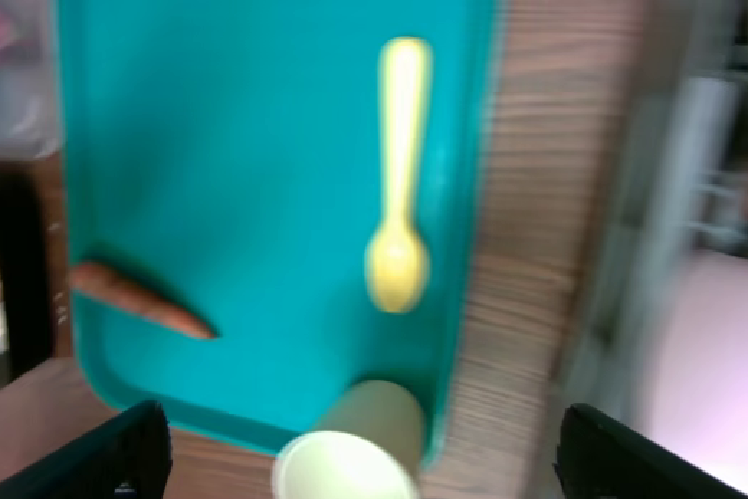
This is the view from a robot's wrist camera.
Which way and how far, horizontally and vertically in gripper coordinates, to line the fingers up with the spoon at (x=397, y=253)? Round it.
right 2 cm, then down 4 cm
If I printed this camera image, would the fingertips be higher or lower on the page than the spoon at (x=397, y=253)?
lower
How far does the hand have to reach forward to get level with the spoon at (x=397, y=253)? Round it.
19 cm
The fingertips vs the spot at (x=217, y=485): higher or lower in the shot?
higher
